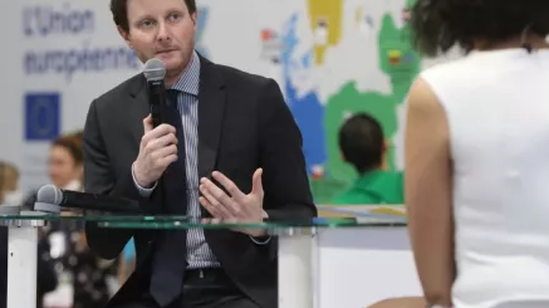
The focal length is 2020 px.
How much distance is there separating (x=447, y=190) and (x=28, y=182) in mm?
8430

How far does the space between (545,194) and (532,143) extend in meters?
0.07

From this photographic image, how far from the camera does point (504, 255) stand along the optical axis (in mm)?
2807

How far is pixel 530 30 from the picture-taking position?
3.03 m

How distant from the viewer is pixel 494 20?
298 cm

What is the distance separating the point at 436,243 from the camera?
2.90m

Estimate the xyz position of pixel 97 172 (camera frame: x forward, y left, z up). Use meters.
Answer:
(4.64, 0.41, -0.04)

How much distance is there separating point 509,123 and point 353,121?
7288mm

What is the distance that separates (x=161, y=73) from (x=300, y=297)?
801mm

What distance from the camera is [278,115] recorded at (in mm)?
4665

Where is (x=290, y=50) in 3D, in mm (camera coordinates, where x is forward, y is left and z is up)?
(10337, -83, 527)

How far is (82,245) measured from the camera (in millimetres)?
8404

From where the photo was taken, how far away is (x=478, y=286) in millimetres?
2787

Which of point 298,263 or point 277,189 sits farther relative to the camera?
point 277,189

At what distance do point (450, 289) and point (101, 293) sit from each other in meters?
5.69

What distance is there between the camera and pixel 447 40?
10.1 feet

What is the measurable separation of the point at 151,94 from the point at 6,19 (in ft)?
24.9

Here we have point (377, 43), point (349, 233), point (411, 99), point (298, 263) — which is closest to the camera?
point (411, 99)

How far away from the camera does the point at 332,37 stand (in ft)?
33.4

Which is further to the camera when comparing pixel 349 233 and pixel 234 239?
pixel 349 233

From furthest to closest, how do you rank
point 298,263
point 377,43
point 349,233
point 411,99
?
point 377,43 > point 349,233 > point 298,263 > point 411,99

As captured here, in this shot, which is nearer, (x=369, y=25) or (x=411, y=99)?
(x=411, y=99)

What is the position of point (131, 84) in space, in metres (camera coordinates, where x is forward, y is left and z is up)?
(4.84, 0.34, 0.17)
